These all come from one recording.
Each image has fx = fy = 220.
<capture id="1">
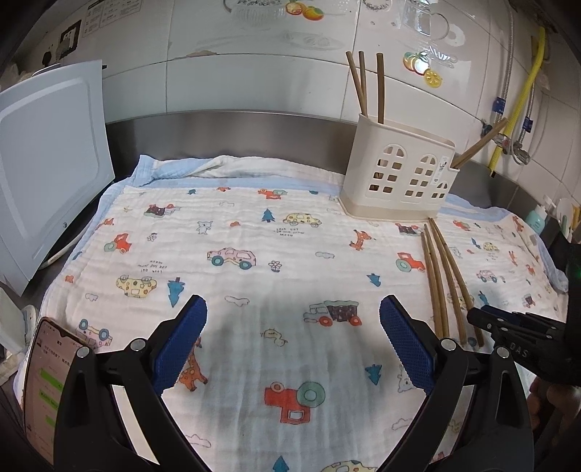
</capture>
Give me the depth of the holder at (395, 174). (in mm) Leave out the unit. 276
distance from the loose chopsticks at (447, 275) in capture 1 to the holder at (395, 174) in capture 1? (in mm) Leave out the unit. 155
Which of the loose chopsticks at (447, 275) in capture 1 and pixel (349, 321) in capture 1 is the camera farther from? loose chopsticks at (447, 275) in capture 1
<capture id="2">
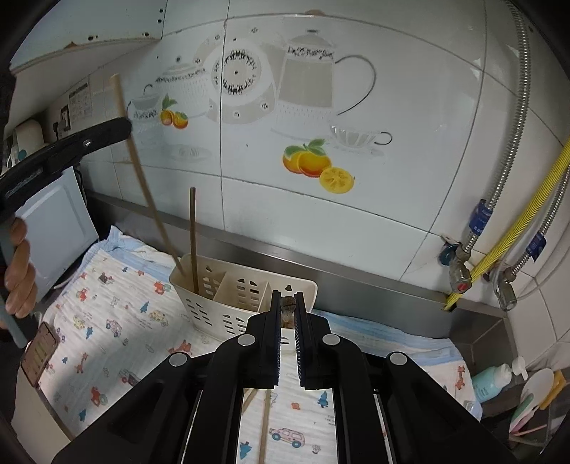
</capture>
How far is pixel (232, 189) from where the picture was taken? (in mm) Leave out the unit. 338
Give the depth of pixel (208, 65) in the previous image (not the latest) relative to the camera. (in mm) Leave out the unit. 286
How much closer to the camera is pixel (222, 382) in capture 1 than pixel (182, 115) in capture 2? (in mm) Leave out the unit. 142
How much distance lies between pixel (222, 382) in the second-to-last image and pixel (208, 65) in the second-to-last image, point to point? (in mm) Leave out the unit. 440
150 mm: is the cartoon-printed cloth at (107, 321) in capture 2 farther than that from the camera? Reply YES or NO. YES
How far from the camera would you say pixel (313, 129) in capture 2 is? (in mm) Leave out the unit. 244
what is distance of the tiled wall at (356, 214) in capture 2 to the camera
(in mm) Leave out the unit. 299
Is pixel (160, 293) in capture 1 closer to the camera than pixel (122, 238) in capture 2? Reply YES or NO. YES
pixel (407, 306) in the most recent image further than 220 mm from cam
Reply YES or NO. YES
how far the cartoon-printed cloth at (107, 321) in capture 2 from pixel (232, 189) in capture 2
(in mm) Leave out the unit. 377
